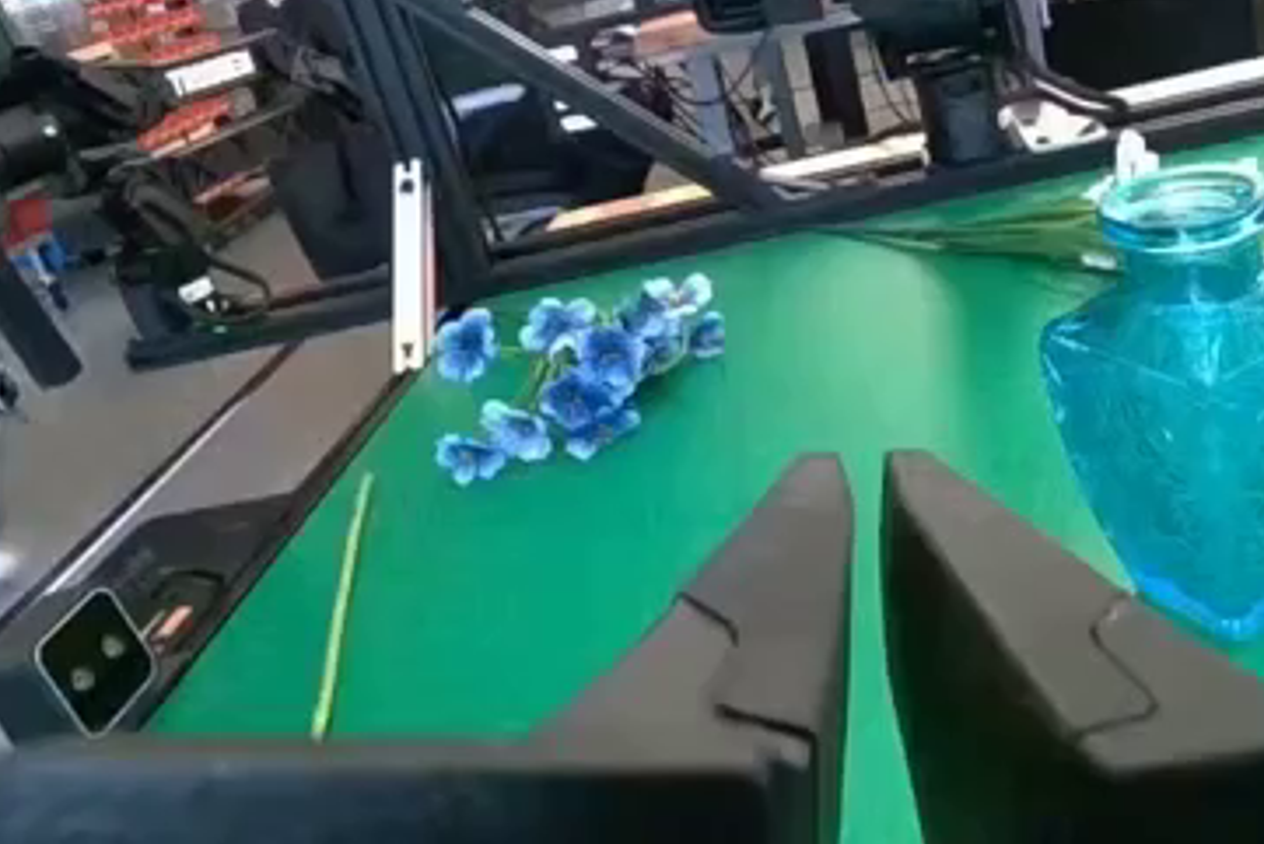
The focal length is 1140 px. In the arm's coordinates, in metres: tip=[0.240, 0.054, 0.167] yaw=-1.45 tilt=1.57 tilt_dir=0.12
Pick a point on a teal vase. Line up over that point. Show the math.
Teal vase: at (1209, 365)
Where the gripper would land: below the image
Error right in the image ≈ 0.086 m
Error up in the image ≈ 0.161 m
Image right, in the arm's axes = (cos(yaw), sin(yaw)) = (cos(-1.45), sin(-1.45)) = (0.121, -0.993)
Image up, in the arm's axes = (-sin(yaw), cos(yaw)) = (0.993, 0.121)
Move = error right × image right + error up × image up = 0.086 × (0.121, -0.993) + 0.161 × (0.993, 0.121) = (0.170, -0.066) m
New position = tip + move = (0.240, 0.054) + (0.170, -0.066) = (0.410, -0.012) m
Distance to move = √(0.170² + (-0.066)²) = 0.182 m
Lined up before moving (within 0.02 m)? 0.182 ≥ 0.02, so no
